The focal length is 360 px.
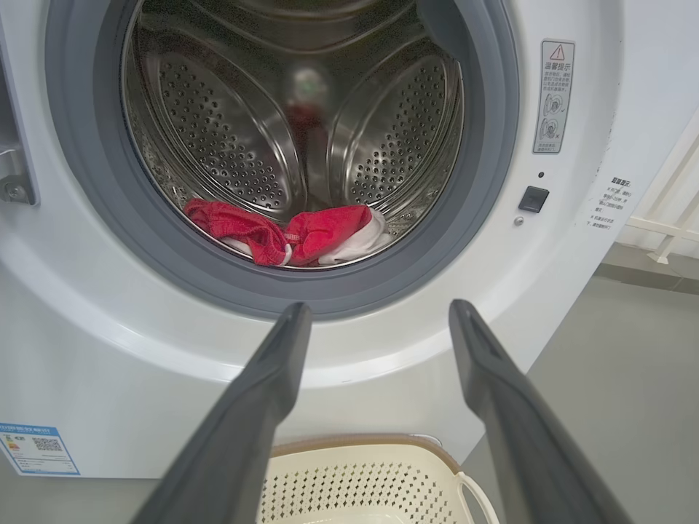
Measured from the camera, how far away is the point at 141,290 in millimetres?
320

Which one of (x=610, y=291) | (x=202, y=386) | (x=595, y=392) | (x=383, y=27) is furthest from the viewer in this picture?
(x=610, y=291)

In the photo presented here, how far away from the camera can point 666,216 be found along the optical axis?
123.6cm

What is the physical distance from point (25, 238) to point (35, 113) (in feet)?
0.336

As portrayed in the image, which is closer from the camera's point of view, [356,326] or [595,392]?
[356,326]

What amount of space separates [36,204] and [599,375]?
103.9 centimetres

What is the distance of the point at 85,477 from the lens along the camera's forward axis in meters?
0.466

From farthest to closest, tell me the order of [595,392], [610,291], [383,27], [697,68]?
1. [610,291]
2. [595,392]
3. [383,27]
4. [697,68]

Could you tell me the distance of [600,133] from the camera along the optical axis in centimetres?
25.9

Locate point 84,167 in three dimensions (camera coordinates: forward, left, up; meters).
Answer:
(0.257, 0.187, 0.067)

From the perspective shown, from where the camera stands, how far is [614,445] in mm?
648

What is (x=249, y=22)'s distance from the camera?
454 mm

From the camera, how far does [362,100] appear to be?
52.2 centimetres

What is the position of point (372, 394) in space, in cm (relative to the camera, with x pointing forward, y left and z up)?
(40.3, -2.7, -15.0)

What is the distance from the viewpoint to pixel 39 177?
26.1 cm

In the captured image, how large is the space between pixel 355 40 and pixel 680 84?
37.1cm

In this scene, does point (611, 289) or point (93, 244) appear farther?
point (611, 289)

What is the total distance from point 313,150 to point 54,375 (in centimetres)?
41.9

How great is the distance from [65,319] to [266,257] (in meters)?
0.178

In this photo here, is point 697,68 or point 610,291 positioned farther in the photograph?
point 610,291

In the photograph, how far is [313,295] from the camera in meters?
0.353

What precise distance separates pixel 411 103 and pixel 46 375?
0.546m

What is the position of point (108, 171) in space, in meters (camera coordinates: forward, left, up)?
(0.263, 0.174, 0.065)
